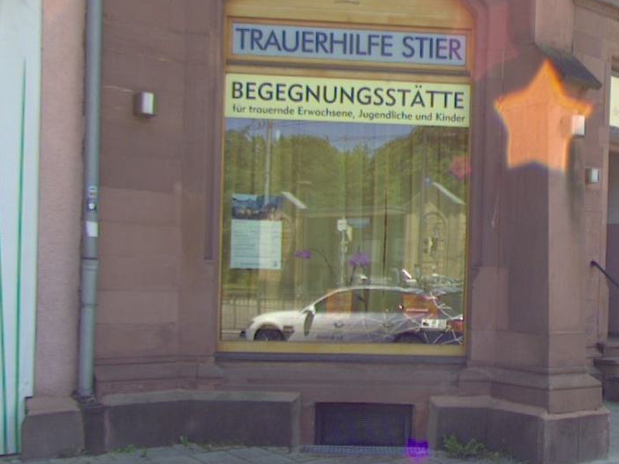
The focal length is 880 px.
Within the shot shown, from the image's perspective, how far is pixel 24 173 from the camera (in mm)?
6563

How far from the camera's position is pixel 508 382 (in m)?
6.82

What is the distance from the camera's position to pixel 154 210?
7.12 meters

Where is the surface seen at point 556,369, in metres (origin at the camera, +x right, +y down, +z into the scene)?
(1.91, 1.02, 6.57)

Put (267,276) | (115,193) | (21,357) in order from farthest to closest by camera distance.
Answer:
(267,276) → (115,193) → (21,357)

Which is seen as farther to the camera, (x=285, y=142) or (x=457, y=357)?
(x=285, y=142)

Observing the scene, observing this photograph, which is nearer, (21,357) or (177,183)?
(21,357)

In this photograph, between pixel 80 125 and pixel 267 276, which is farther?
pixel 267 276

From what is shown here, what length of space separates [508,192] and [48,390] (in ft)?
12.5

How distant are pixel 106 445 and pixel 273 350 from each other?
1557mm

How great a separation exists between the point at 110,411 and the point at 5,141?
77.7 inches

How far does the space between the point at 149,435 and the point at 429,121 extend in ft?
10.9

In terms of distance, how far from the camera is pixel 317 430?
23.5 ft

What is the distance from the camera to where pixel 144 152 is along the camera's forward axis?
279 inches

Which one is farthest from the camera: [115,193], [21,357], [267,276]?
[267,276]

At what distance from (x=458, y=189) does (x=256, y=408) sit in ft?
8.46

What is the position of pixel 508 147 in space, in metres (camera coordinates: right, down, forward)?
(1.63, -0.67, 7.12)

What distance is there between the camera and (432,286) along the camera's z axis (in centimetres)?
777

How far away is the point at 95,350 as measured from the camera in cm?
681

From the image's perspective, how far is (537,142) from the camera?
6826 mm

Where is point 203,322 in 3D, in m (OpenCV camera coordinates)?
(-0.83, 0.71, 7.20)

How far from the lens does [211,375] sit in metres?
7.07

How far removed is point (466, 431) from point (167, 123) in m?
3.34
